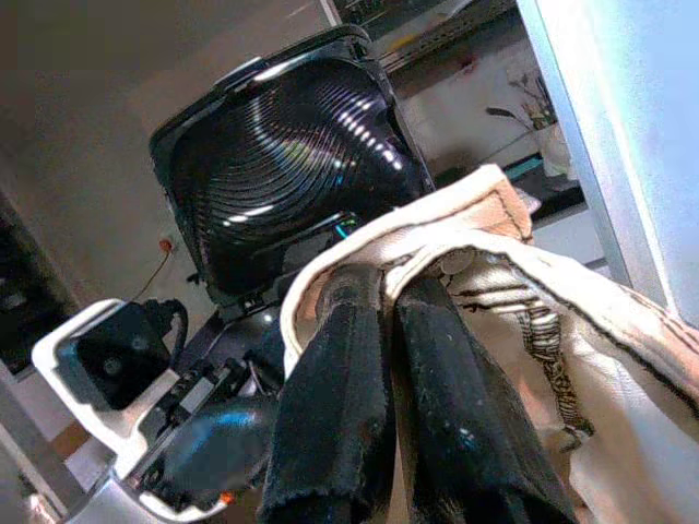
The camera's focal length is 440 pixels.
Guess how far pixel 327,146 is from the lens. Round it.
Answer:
Its depth is about 78 cm.
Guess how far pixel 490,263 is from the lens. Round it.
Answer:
Its depth is about 9 cm.
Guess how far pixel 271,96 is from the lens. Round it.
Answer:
Its depth is about 80 cm.
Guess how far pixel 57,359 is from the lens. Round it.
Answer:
Its depth is about 18 cm.
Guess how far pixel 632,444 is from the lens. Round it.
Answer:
Its depth is about 10 cm.
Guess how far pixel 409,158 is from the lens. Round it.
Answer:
Its depth is about 78 cm.
